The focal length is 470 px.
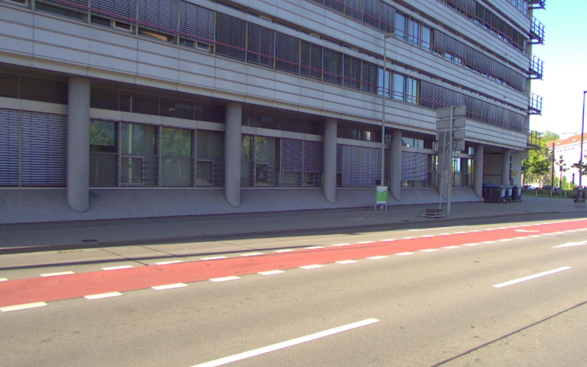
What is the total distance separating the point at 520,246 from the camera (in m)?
12.1

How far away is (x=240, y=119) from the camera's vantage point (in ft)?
60.5

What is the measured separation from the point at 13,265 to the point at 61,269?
1.01m

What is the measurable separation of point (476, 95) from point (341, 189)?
15249 mm

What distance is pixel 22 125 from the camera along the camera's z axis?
13543mm

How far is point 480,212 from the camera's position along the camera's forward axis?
24284 mm

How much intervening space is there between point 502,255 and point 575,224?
10.5m

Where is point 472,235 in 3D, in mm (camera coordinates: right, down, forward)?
(5517, 1554, 14690)

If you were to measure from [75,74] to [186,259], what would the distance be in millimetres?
7651

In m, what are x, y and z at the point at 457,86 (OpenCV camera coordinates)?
(10.64, -6.07, 30.94)

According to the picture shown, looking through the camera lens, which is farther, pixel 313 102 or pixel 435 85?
pixel 435 85

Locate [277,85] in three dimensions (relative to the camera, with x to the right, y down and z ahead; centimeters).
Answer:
(-62, -381, 1917)

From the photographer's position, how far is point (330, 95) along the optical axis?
21.6 meters

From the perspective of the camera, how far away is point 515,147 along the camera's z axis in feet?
150

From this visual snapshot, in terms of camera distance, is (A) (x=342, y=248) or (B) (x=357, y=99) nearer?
(A) (x=342, y=248)

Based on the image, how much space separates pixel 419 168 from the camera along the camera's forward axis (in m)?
30.0

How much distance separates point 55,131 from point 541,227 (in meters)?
16.9

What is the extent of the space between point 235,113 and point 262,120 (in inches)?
87.9

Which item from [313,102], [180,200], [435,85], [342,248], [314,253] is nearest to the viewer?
[314,253]

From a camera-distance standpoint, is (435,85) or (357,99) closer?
(357,99)

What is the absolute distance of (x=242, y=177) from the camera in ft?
64.6

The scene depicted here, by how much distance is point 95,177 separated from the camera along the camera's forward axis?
15.3m

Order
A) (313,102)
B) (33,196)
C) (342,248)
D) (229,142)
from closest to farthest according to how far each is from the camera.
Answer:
1. (342,248)
2. (33,196)
3. (229,142)
4. (313,102)
